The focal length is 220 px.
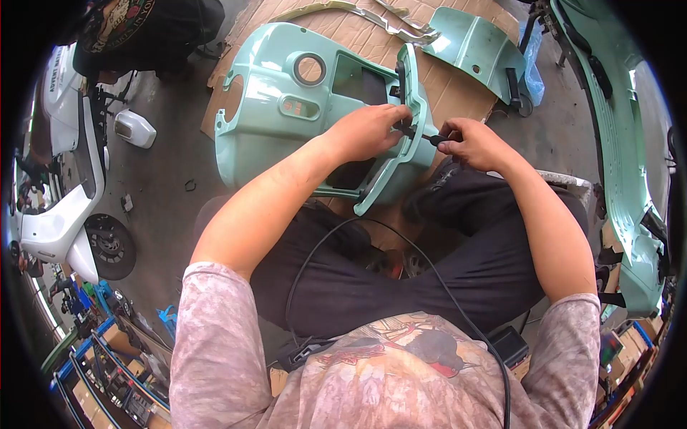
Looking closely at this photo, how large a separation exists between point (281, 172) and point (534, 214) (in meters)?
0.336

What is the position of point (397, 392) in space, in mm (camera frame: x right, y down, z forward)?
(51, 172, 168)

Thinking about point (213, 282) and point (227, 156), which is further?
point (227, 156)

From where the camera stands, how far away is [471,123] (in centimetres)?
27.5

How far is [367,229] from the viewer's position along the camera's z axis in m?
0.704

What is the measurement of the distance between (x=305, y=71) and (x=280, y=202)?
0.576 m

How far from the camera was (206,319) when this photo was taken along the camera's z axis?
0.164m

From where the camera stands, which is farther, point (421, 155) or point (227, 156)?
point (421, 155)

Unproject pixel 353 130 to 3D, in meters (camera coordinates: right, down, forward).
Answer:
(0.009, -0.125, 0.289)

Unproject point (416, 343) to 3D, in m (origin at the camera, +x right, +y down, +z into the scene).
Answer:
(0.098, 0.170, 0.264)

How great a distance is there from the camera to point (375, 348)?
24.5cm

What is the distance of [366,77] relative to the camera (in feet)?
1.613

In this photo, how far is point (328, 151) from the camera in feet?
0.932

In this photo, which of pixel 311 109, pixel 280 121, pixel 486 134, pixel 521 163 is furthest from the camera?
pixel 311 109

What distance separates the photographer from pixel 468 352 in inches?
8.07

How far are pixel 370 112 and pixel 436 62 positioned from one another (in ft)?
1.530

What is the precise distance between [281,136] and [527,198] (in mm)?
412

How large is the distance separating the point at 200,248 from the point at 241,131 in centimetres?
20.9

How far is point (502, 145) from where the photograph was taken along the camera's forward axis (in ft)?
0.806

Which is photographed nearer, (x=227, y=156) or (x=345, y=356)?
(x=345, y=356)

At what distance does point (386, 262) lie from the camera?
0.692m

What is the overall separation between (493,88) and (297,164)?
24.39 inches

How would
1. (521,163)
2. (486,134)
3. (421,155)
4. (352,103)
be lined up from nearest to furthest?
1. (521,163)
2. (486,134)
3. (352,103)
4. (421,155)
